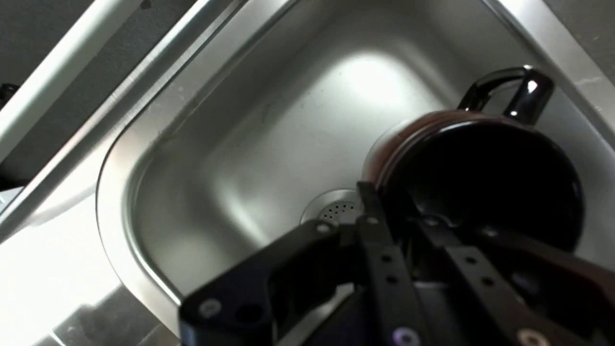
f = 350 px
### Is the gap between the camera and pixel (462, 27) smaller than 70 centimeters?
yes

### Is the gap between the camera and the drain at (333, 207) smaller than 20 centimeters?
no

### Is the gap between the camera and pixel (157, 165) smaller than 20 centimeters?
no

### Is the gap between the camera and pixel (187, 136) smaller than 15 centimeters?
no

### Is the gap between the camera and pixel (555, 60) smaller than 50 centimeters?
yes

